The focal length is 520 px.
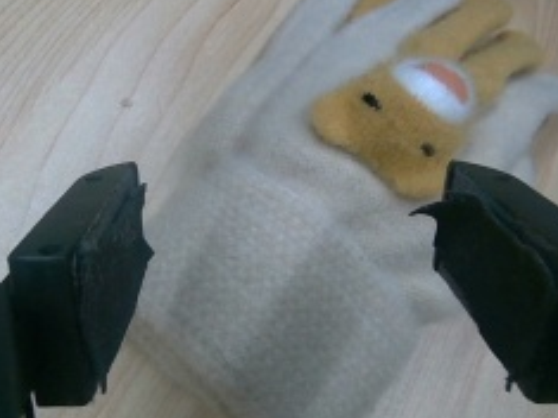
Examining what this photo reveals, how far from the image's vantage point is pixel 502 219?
8.9 centimetres

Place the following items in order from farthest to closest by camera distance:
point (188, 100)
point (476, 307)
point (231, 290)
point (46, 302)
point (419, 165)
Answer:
point (188, 100) > point (419, 165) > point (231, 290) > point (476, 307) > point (46, 302)

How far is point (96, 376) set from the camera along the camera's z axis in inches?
3.03

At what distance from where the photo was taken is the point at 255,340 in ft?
0.425

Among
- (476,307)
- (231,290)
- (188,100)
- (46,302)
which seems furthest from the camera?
(188,100)

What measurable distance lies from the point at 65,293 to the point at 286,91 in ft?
0.354

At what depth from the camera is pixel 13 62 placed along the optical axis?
0.606 ft

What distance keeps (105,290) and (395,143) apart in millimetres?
100

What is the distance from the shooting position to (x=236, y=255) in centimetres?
13.5

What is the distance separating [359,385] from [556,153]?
14.1 cm

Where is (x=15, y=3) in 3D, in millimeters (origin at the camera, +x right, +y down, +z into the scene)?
(-103, -80, 196)

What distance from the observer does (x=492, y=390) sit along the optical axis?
0.170 meters

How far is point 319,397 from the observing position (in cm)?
13.3

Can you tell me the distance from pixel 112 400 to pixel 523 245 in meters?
0.118

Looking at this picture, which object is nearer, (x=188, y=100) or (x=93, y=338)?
(x=93, y=338)

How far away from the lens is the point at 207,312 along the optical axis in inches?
5.15

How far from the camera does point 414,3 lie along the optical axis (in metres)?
0.198

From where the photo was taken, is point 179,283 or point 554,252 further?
point 179,283

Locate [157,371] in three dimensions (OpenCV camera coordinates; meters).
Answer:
(-0.036, 0.048, 0.151)

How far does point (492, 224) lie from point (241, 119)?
86 millimetres

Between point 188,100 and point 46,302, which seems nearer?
point 46,302

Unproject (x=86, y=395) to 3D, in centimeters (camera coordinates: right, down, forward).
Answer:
(-2.9, 2.8, 7.6)

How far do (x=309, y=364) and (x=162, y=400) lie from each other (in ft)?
0.156
